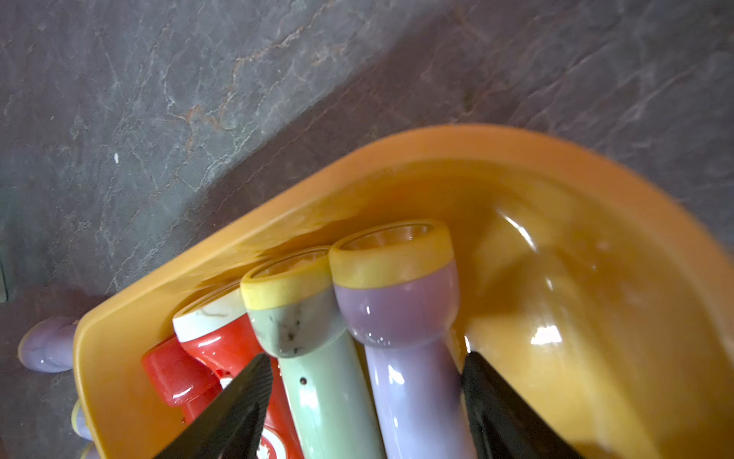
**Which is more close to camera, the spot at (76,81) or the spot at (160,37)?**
the spot at (160,37)

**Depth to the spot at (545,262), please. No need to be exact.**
4 inches

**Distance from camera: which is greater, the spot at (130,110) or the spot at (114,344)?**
the spot at (130,110)

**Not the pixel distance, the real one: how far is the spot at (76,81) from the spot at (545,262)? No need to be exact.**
14 inches

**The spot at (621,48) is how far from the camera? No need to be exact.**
3 inches

